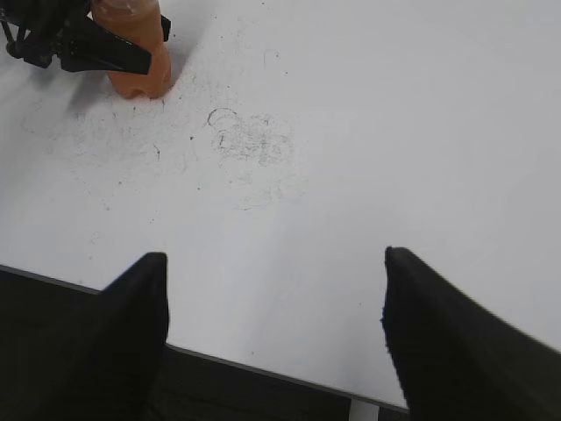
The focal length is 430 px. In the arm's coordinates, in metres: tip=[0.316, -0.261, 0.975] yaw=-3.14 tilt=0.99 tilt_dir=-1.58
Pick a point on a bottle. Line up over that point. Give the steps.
Bottle: pixel (156, 77)
Where the gripper would land: (266, 394)
Error right in the picture ≈ -0.107 m
Error up in the picture ≈ 0.275 m
Picture right, in the arm's axes = (cos(yaw), sin(yaw)) = (cos(-3.14), sin(-3.14)) = (-1.000, -0.002)
Picture up, in the arm's axes = (-sin(yaw), cos(yaw)) = (0.002, -1.000)
Move = error right * picture right + error up * picture up = -0.107 * (-1.000, -0.002) + 0.275 * (0.002, -1.000) = (0.108, -0.275) m
Target = tip + move = (0.316, -0.261) + (0.108, -0.275) = (0.424, -0.536) m
Distance to move = sqrt(0.108^2 + (-0.275)^2) = 0.295 m
Lined up already (within 0.02 m)? 0.295 >= 0.02, so no
